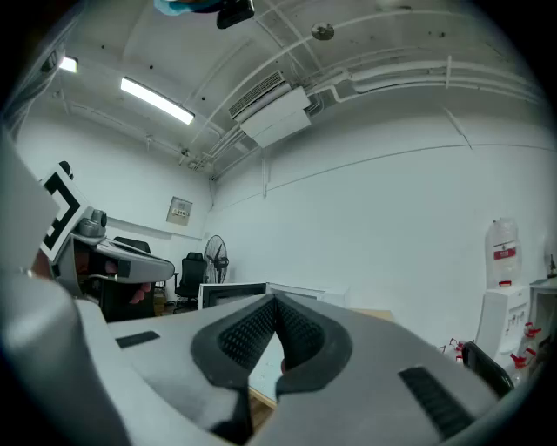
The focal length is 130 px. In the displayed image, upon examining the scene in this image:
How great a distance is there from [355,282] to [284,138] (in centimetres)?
223.0

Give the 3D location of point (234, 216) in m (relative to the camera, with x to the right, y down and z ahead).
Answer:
(-0.747, -0.182, 2.172)

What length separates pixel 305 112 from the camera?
129.7cm

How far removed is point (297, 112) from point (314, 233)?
144.1 cm

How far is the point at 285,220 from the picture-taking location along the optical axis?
152.7cm

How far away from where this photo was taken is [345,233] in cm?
109.4

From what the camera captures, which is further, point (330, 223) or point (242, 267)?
point (242, 267)

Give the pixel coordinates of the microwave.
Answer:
(301, 293)

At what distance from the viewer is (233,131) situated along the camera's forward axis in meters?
1.777

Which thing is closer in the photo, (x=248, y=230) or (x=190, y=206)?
(x=248, y=230)

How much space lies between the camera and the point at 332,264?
1.105 metres

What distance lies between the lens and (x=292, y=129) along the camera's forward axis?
1512 millimetres

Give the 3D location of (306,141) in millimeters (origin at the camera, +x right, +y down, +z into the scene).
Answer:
(398, -1201, 1635)

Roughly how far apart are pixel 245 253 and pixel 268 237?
0.448 m

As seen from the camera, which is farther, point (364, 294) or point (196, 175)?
point (196, 175)

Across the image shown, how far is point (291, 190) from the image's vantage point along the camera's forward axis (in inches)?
62.04

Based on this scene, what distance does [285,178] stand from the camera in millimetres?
1699

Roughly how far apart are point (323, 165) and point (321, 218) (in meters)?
0.647
